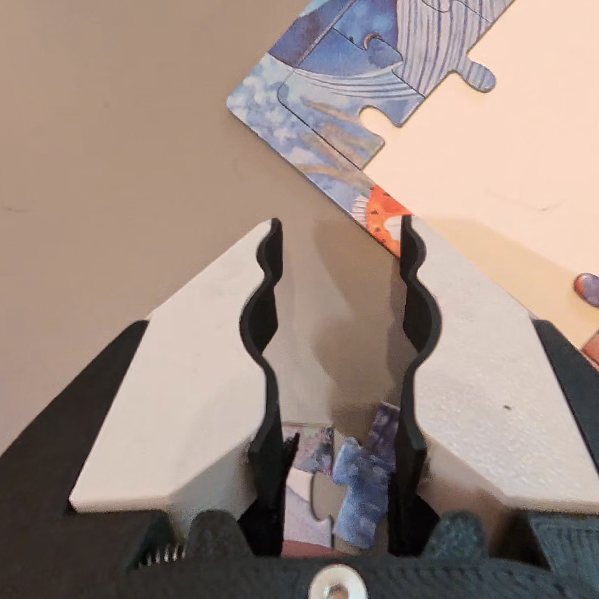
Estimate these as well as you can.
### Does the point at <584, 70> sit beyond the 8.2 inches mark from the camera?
nope

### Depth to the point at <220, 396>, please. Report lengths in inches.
3.1 inches

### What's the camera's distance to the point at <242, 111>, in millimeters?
180 millimeters

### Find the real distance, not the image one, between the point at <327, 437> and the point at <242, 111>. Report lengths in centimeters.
12.5 centimeters

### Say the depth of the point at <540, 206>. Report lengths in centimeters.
14.7 centimeters

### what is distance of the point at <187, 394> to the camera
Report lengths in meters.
0.080 meters

